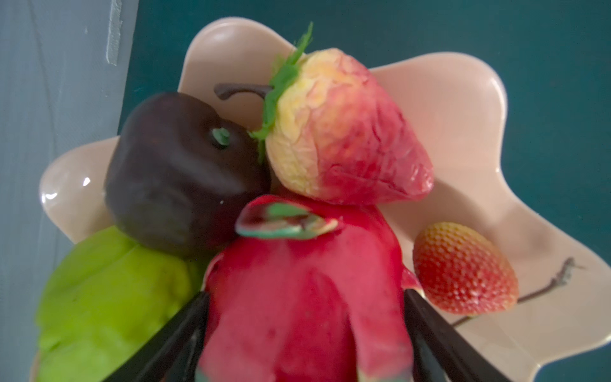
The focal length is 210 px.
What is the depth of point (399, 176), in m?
0.08
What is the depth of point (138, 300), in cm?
8.0
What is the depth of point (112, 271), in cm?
8.1
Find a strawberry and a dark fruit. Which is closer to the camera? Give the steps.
Strawberry: pixel (465, 273), depth ≈ 9.6 cm
Dark fruit: pixel (185, 175), depth ≈ 7.2 cm
Compare the depths: 7.2 < 9.6
Answer: dark fruit
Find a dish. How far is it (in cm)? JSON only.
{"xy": [446, 89], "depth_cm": 8.7}
